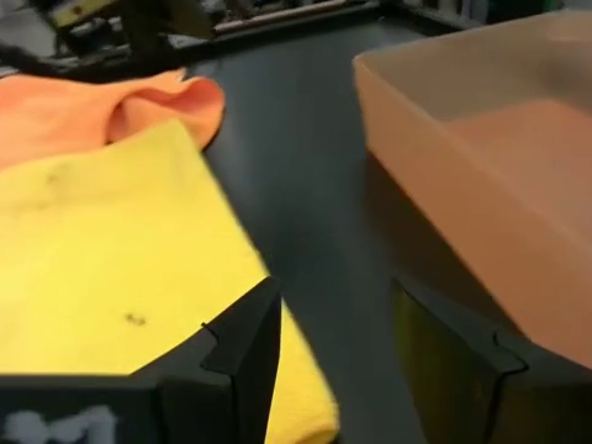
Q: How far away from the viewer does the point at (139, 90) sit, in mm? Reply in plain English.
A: The point at (139, 90) lies at roughly 370 millimeters from the camera.
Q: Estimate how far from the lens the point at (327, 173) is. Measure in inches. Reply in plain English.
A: The distance between the lens and the point at (327, 173) is 11.5 inches.
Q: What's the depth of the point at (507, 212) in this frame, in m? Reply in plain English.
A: The point at (507, 212) is at a depth of 0.157 meters.
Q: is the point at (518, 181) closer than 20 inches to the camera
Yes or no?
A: Yes
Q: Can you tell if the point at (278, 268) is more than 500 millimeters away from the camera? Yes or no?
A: No
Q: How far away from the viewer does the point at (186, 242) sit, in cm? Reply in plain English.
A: The point at (186, 242) lies at roughly 24.5 centimeters from the camera.
